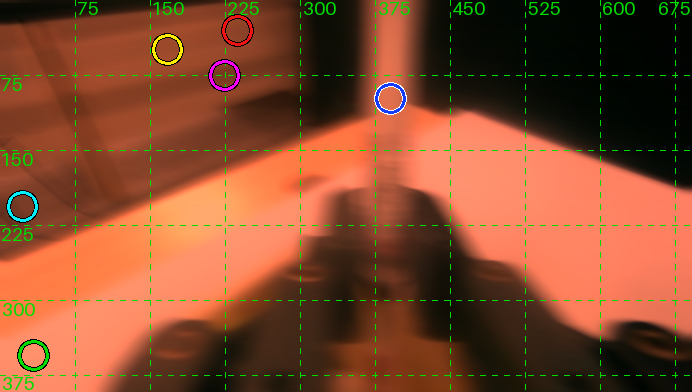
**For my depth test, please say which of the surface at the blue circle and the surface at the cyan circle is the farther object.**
the surface at the cyan circle

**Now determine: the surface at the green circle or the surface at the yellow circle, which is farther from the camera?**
the surface at the yellow circle

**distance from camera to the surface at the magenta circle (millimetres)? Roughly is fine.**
approximately 1463 mm

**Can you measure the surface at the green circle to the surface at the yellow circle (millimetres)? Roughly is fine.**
approximately 1296 mm

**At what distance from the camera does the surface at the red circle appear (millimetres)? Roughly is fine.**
approximately 1420 mm

